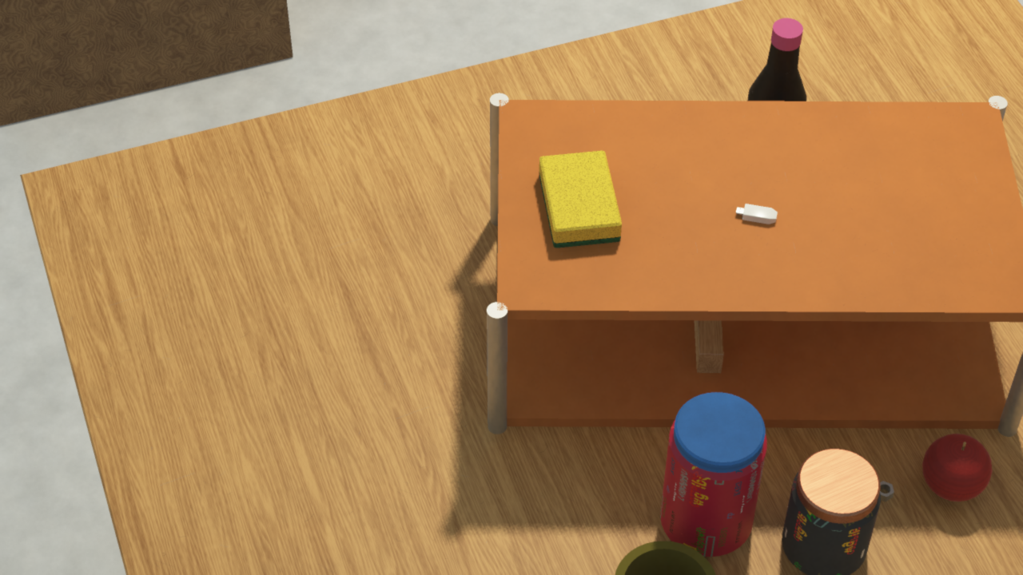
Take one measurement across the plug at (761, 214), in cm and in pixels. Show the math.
True size ≈ 3.8 cm
Opposite edges: (736, 210), (776, 217)
Size in pixels = √((776 − 736)² + (217 − 210)²) = 41 px
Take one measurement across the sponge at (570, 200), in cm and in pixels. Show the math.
True size ≈ 6.7 cm
Opposite edges: (545, 206), (614, 192)
Size in pixels = √((614 − 545)² + (206 − 192)²) = 70 px
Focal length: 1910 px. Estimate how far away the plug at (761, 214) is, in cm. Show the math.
Distance from the camera = focal length × true size ÷ size in pixels = 1910 × 3.8 ÷ 41 = 177.0 cm
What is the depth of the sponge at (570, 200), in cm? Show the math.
Distance from the camera = focal length × true size ÷ size in pixels = 1910 × 6.7 ÷ 70 = 182.8 cm
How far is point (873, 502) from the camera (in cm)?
167.9
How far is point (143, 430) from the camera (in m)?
1.86
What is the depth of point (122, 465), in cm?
183.0
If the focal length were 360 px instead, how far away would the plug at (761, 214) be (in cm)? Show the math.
Distance from the camera = focal length × true size ÷ size in pixels = 360 × 3.8 ÷ 41 = 33.4 cm
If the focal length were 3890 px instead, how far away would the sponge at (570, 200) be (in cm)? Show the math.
Distance from the camera = focal length × true size ÷ size in pixels = 3890 × 6.7 ÷ 70 = 372.3 cm
